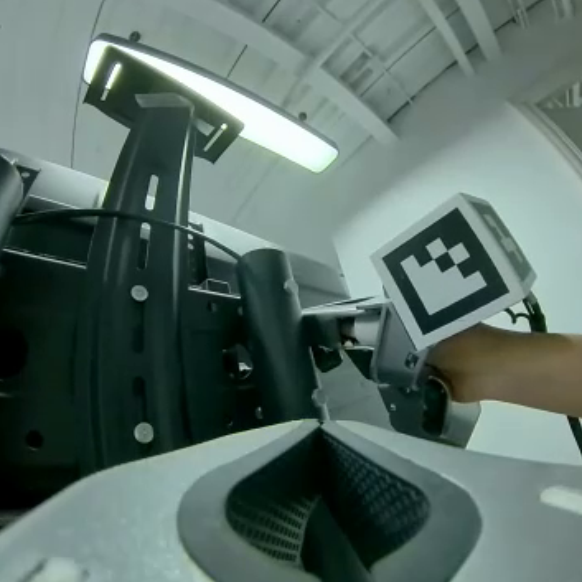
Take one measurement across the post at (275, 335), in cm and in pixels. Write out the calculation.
True span ≈ 4.3 cm
Edge pixels: (247, 341), (302, 330)
Apparent span = √((302 - 247)² + (341 - 330)²) = 56 px
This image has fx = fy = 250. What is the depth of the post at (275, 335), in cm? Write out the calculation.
Distance from the camera = focal length · true span / apparent span = 250 · 4.3 / 56 = 19.2 cm
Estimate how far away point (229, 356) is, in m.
0.191
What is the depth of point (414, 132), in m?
1.281
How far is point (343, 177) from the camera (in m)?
1.690
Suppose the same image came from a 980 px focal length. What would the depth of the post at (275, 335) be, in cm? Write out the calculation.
Distance from the camera = focal length · true span / apparent span = 980 · 4.3 / 56 = 75.2 cm
